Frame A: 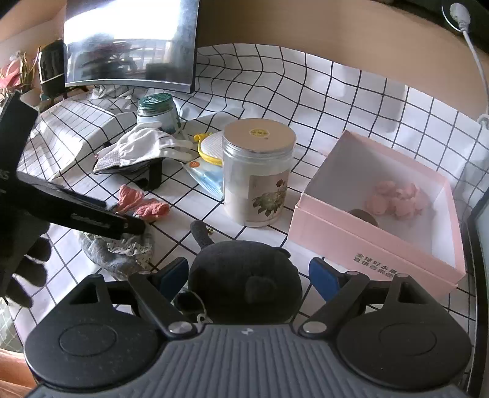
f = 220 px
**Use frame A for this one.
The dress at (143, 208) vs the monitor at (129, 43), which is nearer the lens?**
dress

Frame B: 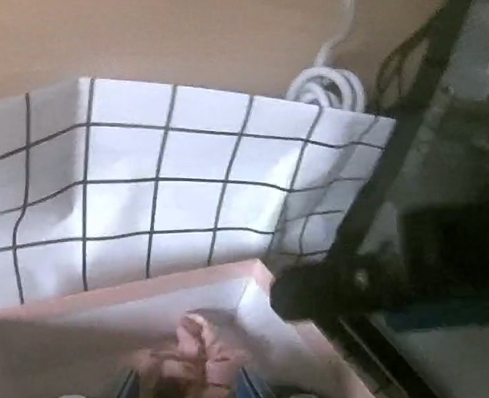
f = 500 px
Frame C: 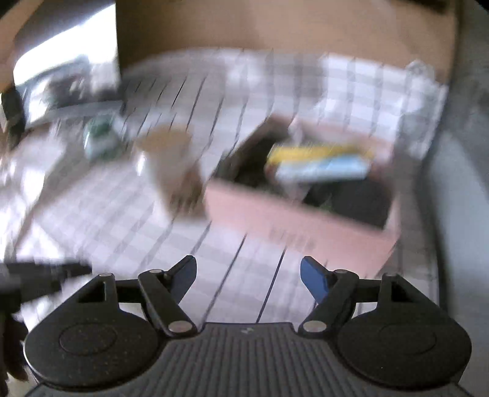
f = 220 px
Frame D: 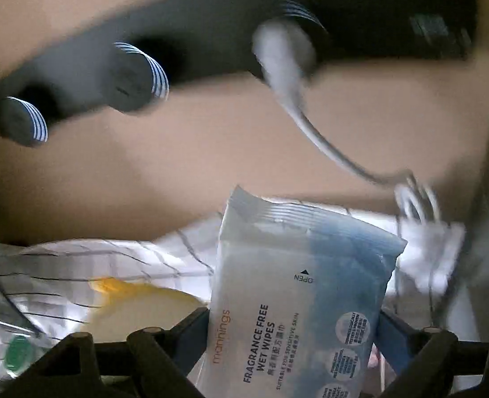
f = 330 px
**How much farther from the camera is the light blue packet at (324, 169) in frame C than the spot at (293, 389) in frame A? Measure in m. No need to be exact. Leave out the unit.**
0.17

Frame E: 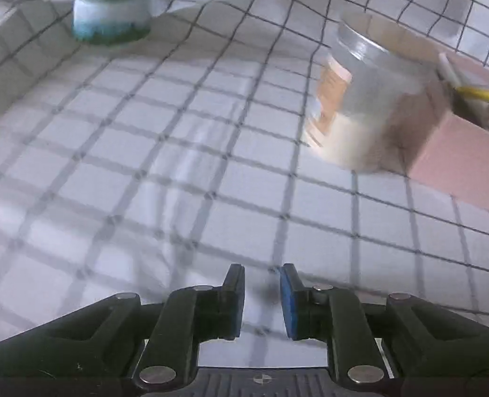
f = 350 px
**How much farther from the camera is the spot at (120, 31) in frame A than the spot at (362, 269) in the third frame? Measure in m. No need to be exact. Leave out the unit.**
0.15

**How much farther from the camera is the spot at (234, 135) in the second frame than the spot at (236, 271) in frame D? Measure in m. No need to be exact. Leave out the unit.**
0.20

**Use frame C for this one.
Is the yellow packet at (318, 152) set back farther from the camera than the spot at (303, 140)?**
no

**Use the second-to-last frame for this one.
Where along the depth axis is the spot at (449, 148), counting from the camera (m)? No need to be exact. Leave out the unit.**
0.25

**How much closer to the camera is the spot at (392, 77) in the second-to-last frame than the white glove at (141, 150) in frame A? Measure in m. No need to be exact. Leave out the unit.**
0.09

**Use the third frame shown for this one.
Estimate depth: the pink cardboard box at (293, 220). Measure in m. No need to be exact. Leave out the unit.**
0.20

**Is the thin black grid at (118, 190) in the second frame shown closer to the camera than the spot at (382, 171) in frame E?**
no

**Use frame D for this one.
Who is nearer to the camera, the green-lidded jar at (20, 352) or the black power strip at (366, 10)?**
black power strip

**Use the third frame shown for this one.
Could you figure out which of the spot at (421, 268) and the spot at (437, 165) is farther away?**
spot at (437, 165)

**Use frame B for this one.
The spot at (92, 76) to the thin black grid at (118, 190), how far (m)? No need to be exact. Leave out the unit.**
0.08

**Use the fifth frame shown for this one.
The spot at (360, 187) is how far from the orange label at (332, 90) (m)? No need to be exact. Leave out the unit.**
0.07

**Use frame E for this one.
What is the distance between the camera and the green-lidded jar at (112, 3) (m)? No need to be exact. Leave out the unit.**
0.26

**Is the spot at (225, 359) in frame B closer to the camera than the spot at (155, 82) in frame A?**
yes

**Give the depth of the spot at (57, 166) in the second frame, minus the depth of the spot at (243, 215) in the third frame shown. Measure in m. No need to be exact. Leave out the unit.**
0.04

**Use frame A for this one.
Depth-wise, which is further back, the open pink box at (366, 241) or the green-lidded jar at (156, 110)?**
green-lidded jar

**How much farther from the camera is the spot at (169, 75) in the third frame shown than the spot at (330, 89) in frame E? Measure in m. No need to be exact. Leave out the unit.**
0.18

